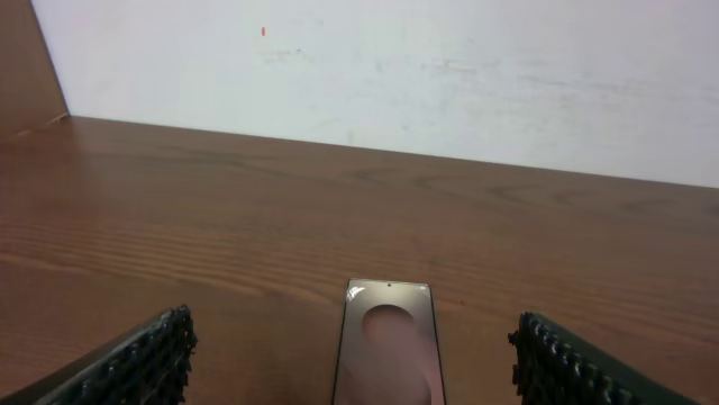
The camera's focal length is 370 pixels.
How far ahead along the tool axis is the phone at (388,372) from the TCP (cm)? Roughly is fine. 12 centimeters
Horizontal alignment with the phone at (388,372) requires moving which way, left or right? Right
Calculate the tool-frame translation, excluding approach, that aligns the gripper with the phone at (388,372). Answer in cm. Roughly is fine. Right 2 centimeters, down 16 centimeters
